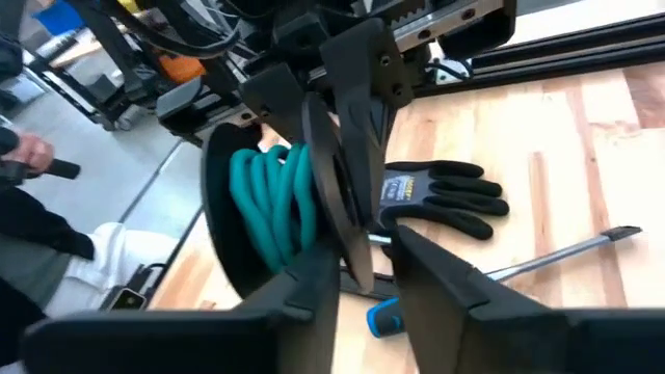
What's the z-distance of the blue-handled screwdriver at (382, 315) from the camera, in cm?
32.3 centimetres.
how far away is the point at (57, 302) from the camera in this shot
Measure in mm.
622 millimetres.
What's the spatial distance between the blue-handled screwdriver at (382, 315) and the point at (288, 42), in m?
0.264 metres.
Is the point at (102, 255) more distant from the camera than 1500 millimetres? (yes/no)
No.
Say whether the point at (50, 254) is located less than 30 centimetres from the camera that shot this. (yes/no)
No.
